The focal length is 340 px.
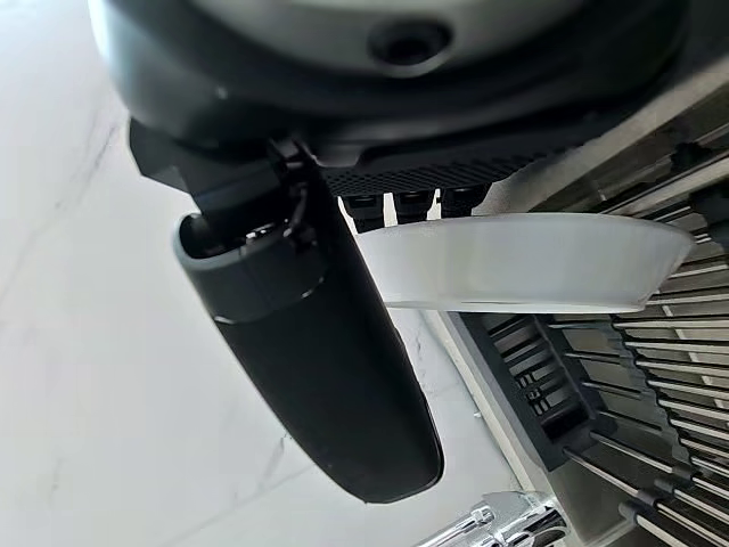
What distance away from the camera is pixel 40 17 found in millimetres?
511

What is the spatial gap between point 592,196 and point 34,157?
2.224 feet

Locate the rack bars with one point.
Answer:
(621, 382)

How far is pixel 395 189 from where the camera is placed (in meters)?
0.095

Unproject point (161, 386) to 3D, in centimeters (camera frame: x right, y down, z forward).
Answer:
(-27.3, 13.7, 46.5)

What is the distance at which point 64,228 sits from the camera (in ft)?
1.575

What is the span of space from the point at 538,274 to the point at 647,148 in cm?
6.1

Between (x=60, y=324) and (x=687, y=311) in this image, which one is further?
(x=60, y=324)

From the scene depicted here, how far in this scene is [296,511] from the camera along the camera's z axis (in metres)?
0.451

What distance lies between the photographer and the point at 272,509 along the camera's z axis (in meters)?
0.451

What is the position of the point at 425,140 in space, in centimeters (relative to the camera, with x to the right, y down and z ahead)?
(1.1, -2.5, 5.8)

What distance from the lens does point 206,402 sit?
1.524ft

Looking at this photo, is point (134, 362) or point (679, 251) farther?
point (134, 362)

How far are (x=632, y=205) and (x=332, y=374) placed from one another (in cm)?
15.4

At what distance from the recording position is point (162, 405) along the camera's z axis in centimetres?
46.3

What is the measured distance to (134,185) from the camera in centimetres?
49.1

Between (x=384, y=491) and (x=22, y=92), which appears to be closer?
(x=384, y=491)

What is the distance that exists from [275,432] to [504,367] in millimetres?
313

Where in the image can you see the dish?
(537,263)
